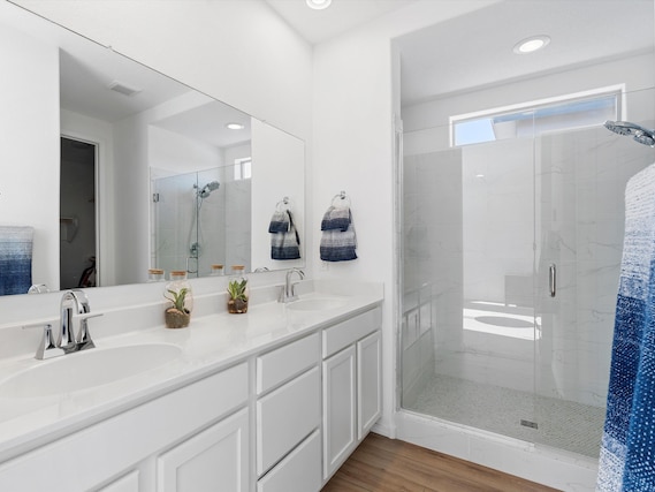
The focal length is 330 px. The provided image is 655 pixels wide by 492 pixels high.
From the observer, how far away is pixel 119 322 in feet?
3.98

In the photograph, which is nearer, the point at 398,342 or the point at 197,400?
the point at 197,400

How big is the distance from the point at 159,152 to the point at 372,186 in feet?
4.23

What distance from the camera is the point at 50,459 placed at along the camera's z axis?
608mm

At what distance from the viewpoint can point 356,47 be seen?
2.28 metres

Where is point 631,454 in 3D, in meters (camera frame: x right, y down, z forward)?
(0.36, 0.25, 0.41)

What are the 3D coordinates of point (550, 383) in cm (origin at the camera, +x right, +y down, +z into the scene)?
(151, 93, 232)

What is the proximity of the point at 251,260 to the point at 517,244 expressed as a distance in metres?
1.86

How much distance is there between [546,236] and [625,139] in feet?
2.32

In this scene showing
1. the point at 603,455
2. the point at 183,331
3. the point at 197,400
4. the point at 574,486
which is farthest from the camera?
the point at 574,486

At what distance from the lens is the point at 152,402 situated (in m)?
0.79

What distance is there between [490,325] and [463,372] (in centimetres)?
43

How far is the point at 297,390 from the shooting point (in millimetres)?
1323

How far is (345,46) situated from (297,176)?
0.97 meters

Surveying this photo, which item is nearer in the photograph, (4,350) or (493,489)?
(4,350)

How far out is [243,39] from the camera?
6.15ft

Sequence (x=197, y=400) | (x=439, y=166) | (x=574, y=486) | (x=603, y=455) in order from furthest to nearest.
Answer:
1. (x=439, y=166)
2. (x=574, y=486)
3. (x=197, y=400)
4. (x=603, y=455)

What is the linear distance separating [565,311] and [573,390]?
1.72 ft

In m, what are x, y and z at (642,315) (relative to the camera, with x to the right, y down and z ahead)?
(0.49, 0.11, 0.54)

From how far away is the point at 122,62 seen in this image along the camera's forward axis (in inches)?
51.8

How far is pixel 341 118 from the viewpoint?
234 cm

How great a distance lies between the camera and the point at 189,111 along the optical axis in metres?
1.60
